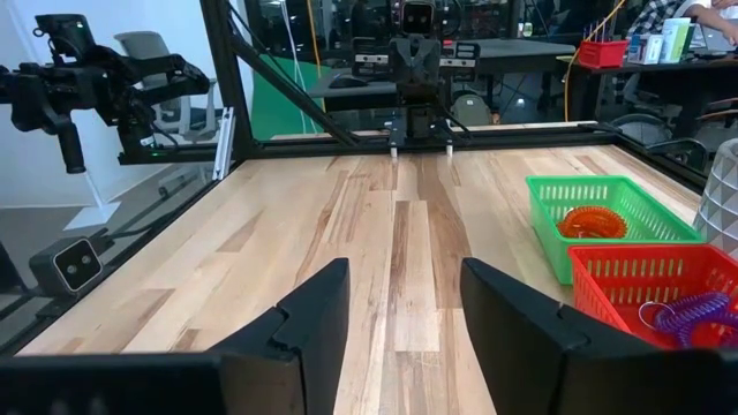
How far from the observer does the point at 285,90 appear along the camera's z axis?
738 mm

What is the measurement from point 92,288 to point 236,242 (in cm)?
15.8

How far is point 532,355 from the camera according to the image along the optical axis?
0.223 feet

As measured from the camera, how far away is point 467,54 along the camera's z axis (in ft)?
1.752

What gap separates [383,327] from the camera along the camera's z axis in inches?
12.84

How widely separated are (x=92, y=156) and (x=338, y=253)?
269.2 cm

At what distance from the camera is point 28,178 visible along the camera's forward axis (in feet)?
7.797

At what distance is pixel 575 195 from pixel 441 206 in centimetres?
16.9

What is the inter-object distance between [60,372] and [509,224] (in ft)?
1.572

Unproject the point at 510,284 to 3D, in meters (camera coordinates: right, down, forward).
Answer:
(0.031, 0.017, 0.085)

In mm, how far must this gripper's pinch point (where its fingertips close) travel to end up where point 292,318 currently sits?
48

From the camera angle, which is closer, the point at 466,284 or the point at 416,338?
the point at 466,284

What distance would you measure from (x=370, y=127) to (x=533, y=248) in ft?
2.244

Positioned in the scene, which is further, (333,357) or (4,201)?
(4,201)

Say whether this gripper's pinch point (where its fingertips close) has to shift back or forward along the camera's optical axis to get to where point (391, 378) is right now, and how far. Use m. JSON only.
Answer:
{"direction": "forward", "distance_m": 0.172}

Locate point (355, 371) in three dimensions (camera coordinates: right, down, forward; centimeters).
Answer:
(-1.3, 12.6, 28.8)

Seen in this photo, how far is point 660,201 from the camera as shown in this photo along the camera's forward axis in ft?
1.630

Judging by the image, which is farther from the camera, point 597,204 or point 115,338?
point 597,204

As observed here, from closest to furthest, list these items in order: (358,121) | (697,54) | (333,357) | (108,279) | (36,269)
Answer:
(333,357), (36,269), (108,279), (358,121), (697,54)

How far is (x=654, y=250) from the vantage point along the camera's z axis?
0.986ft

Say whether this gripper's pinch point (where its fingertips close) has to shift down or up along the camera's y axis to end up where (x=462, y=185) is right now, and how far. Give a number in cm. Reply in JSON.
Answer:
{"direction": "up", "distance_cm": 5.7}

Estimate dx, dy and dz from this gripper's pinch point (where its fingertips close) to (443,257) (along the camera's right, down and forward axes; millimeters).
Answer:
(68, 35, 305)

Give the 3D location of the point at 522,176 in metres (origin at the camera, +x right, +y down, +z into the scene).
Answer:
(0.244, -0.052, 0.605)

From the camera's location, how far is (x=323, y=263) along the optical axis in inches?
16.62

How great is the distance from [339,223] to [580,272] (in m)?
0.303

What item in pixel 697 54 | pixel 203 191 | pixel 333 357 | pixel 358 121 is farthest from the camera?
pixel 697 54

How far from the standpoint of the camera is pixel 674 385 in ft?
0.132
